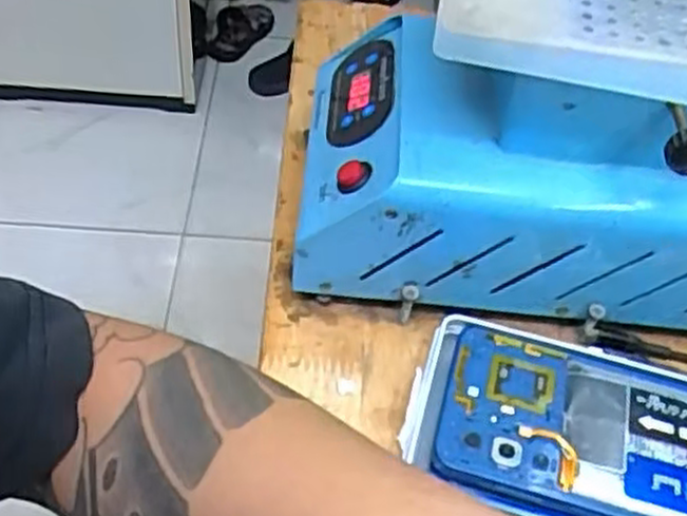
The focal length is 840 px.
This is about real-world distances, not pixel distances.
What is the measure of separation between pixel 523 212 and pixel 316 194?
91mm

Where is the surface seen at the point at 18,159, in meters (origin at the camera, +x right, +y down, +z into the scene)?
(-0.641, -0.193, 1.666)

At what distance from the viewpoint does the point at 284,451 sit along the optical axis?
0.261 metres

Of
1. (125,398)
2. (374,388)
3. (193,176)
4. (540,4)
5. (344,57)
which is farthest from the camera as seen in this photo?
(193,176)

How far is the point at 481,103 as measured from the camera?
349 mm

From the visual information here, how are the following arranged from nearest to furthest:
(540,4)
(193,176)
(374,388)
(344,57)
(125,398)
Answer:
(125,398)
(540,4)
(374,388)
(344,57)
(193,176)

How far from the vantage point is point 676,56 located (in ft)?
1.025

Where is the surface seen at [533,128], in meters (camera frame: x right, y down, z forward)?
(0.077, -0.052, 0.339)

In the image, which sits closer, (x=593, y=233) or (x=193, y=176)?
(x=593, y=233)

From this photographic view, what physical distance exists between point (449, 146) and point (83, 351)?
0.168 metres

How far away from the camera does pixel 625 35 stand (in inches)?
12.63

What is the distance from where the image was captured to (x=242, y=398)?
0.942 feet

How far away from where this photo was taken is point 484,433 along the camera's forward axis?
1.110ft

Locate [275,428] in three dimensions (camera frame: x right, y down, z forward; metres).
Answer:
(-0.022, 0.055, 0.269)

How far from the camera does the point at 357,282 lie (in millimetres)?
377

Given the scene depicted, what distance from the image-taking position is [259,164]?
1.562 m

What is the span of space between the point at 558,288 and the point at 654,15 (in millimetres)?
120

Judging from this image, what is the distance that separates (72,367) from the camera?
298 millimetres

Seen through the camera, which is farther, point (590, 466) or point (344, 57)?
point (344, 57)

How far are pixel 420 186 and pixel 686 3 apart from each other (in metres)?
0.131

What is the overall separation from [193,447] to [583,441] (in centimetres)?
16.3

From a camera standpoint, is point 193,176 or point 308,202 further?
point 193,176

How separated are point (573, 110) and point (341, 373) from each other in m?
0.148
